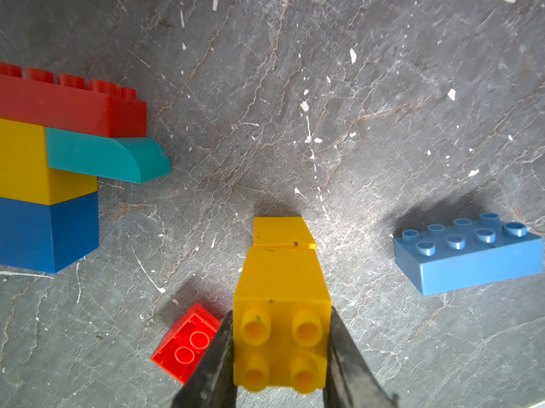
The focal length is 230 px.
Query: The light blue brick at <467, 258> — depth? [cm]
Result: About 12.0 centimeters
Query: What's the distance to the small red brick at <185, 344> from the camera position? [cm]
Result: About 15.8 centimeters
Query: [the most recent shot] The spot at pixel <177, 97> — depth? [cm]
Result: About 13.6 centimeters
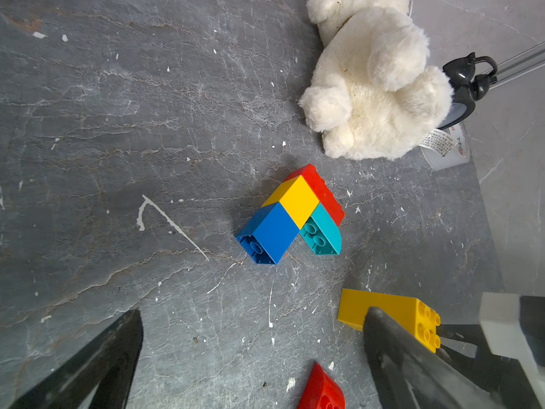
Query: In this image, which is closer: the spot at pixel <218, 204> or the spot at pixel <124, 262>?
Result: The spot at pixel <124, 262>
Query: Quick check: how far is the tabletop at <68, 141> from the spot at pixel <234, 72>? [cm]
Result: About 16.4 centimeters
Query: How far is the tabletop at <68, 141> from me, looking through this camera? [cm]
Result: About 14.3 centimeters
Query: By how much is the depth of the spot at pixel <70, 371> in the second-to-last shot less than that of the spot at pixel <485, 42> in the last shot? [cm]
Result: 35.1 centimeters
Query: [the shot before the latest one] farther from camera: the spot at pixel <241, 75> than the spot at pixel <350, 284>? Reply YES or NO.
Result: NO
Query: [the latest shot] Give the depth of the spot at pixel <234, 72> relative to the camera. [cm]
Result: About 23.7 centimeters
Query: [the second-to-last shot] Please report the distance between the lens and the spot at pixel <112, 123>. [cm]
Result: About 11.5 centimeters
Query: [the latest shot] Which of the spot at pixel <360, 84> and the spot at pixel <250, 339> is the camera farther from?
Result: The spot at pixel <360, 84>
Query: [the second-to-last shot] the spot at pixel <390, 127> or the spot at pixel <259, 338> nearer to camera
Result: The spot at pixel <259, 338>
